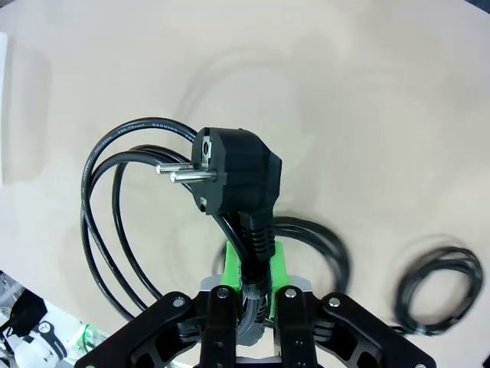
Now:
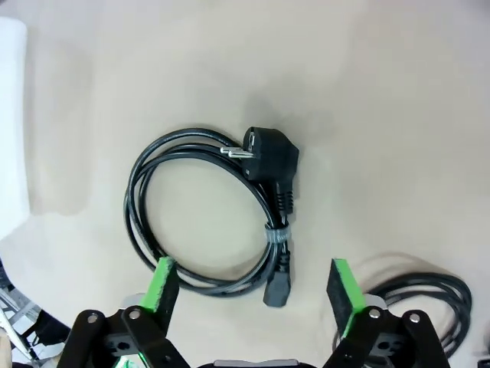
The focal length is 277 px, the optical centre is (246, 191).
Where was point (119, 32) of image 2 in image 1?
[70, 44]
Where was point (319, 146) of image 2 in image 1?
[187, 115]
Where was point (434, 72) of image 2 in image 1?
[270, 52]
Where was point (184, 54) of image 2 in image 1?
[107, 58]
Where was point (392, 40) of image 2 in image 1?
[236, 34]
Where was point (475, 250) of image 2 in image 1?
[336, 199]
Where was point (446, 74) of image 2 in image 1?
[281, 53]
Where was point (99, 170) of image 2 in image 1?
[53, 143]
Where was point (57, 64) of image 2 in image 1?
[29, 66]
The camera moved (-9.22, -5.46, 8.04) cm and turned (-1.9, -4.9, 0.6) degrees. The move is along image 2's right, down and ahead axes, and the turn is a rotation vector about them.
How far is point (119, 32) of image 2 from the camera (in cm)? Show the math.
Match in image 1: (70, 44)
Lens distortion: too large to triangulate
Depth by eye ≈ 20.4 cm
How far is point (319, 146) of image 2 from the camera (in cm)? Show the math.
Match in image 1: (187, 115)
Lens distortion: small
With the camera's turn undone = (187, 115) rotated by (1.9, 4.9, -0.6) degrees = (210, 107)
Shift in x = 210 − 319 = -109 px
Pixels from centre = 210 − 246 = -36 px
Depth = (focal length × move right − pixels from centre × move ahead) ÷ shift = (277 × (-9.22) − (-36) × 8.04) ÷ (-109) = (-2553.94 − (-289.44)) ÷ (-109) = -2264.5 ÷ (-109) = 20.8 cm
